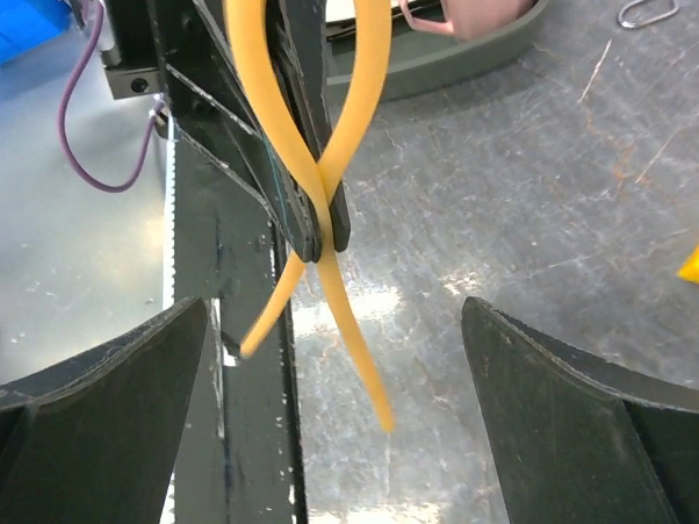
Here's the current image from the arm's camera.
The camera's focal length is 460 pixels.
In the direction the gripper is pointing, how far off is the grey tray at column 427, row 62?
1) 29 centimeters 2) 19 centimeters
1
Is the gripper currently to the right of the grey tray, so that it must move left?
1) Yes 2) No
2
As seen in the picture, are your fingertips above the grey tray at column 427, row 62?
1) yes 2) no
2
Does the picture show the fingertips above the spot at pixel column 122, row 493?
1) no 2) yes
2
